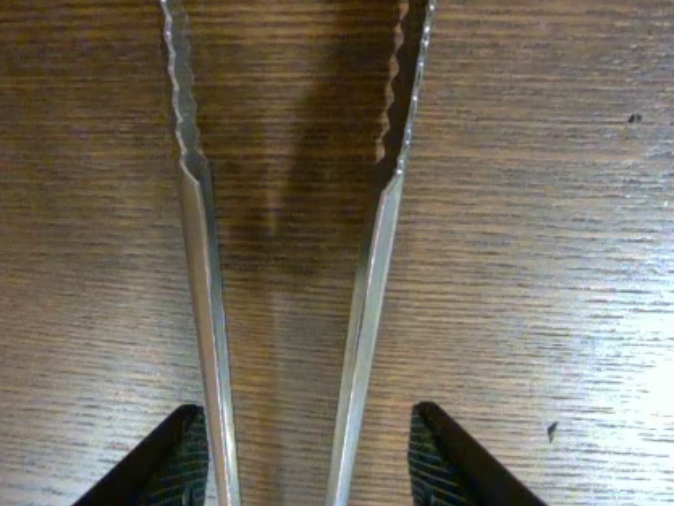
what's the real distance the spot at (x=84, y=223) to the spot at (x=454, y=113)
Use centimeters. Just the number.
8
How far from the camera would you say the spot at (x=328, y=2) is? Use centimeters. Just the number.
9
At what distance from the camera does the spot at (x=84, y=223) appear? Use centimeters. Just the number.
11
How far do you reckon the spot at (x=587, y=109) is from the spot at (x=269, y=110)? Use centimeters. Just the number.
6
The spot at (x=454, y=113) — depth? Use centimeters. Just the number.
10
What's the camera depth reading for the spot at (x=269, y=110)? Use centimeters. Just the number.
10
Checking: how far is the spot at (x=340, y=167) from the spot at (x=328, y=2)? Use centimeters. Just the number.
3
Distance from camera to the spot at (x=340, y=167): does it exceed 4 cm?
yes
